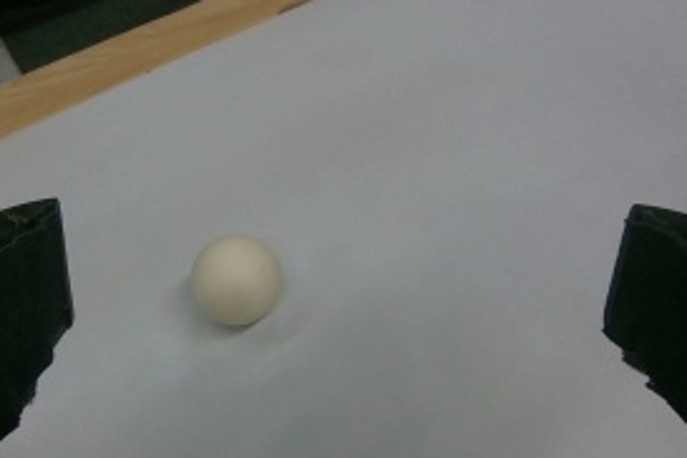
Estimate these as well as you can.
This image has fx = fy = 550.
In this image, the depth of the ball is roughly 22.5 cm.
